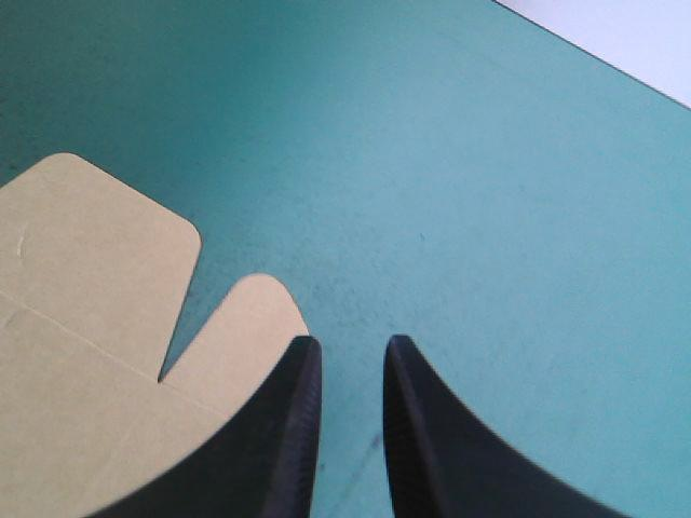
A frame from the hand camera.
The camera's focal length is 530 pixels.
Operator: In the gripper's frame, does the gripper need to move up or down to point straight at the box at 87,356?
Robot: Shift down.
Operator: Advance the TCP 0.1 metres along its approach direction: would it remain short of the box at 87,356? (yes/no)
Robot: Yes
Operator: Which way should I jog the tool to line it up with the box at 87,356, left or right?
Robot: Should be left.
